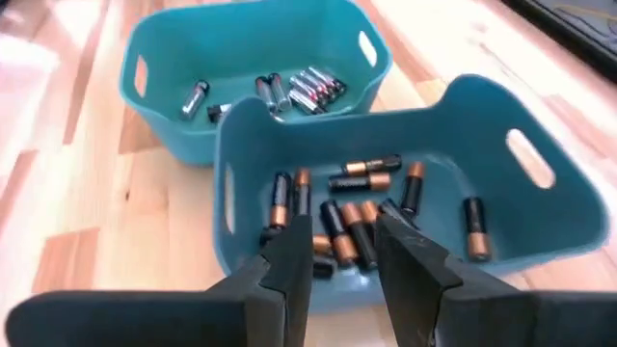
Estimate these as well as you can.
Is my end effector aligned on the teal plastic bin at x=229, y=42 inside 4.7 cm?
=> No
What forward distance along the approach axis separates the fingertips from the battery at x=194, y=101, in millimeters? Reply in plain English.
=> Looking down the gripper's axis, the fingertips are behind the battery at x=194, y=101 by 225 mm.
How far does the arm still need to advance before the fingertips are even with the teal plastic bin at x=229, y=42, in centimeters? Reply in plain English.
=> The along-axis distance from the fingertips to the teal plastic bin at x=229, y=42 works out to 24.8 cm.
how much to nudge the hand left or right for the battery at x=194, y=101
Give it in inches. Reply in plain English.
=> Centering the tool tip on the battery at x=194, y=101 calls for a sideways translation of 5.0 in left.
